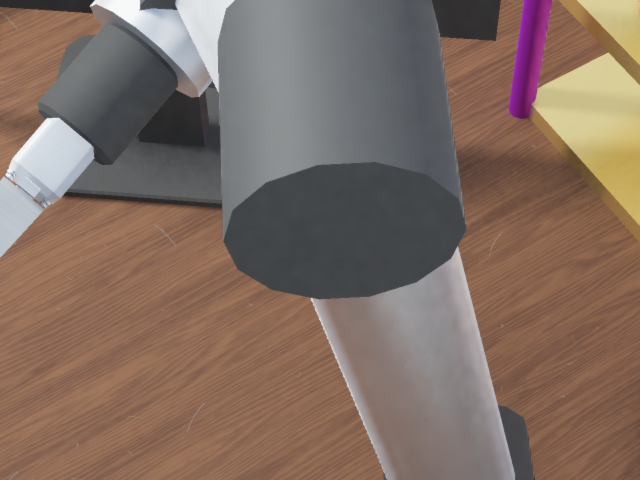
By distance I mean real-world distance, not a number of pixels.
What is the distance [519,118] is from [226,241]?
0.704 meters

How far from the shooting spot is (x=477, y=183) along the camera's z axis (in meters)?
1.239

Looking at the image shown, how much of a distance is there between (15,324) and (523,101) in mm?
452

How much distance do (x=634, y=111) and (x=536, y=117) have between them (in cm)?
8.1

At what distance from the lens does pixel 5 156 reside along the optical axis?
1261 mm

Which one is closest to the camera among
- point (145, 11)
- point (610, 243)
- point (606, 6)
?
point (145, 11)

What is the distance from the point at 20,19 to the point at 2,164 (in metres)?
0.161

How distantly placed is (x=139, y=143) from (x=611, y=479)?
46.9 cm

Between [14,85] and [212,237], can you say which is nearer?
[212,237]

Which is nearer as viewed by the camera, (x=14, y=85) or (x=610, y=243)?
(x=610, y=243)

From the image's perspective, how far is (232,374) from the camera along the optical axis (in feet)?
3.749

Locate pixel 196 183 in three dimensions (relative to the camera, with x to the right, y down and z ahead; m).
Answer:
(-0.100, -0.046, 1.231)

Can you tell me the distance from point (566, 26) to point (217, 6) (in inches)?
26.95

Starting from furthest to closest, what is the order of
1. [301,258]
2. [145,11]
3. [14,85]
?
[14,85], [145,11], [301,258]

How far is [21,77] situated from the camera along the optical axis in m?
1.309

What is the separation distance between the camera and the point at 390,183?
1.918 ft

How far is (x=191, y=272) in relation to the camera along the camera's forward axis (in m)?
1.194

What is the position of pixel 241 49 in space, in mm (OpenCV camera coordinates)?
(-33, -79, 629)

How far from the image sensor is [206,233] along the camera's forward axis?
1.215 metres

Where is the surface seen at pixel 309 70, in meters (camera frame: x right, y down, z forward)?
(-0.004, -0.067, 0.598)

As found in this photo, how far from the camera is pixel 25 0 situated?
116.4 cm

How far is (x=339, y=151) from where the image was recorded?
1.888 ft
